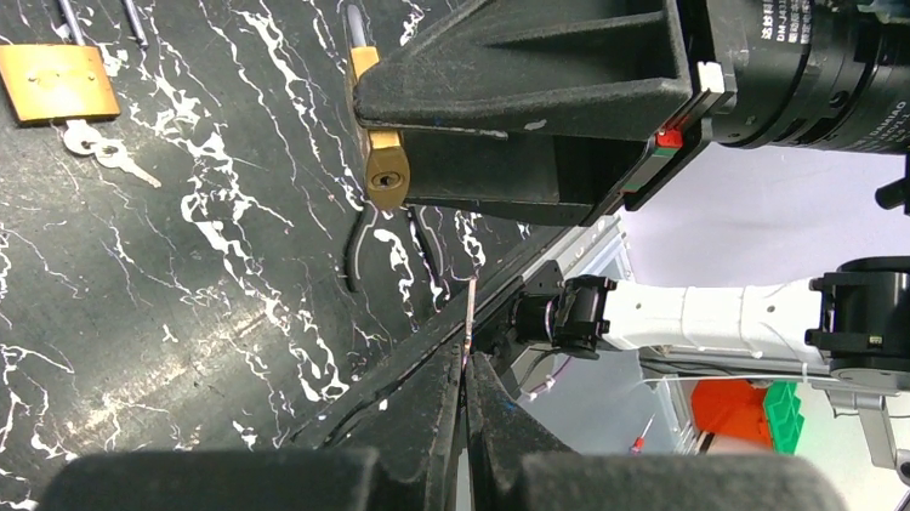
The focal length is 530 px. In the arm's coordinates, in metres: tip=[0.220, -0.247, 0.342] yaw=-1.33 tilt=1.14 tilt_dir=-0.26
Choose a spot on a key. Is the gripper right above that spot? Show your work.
Key: pixel (109, 152)
Spot straight below the gripper: (141, 334)
Offset right in the picture ≈ -0.023 m
Offset up in the picture ≈ 0.128 m
Picture right, in the arm's axes = (cos(yaw), sin(yaw)) = (cos(-1.33), sin(-1.33)) = (0.238, -0.971)
Picture up, in the arm's axes = (-sin(yaw), cos(yaw)) = (0.971, 0.238)
Move = offset right × picture right + offset up × picture up = -0.023 × (0.238, -0.971) + 0.128 × (0.971, 0.238) = (0.119, 0.053) m
New position = tip + move = (0.220, -0.247) + (0.119, 0.053) = (0.339, -0.194) m
Distance to move = √(0.119² + 0.053²) = 0.130 m
Lined up (within 0.02 m)? 0.130 ≥ 0.02, so no
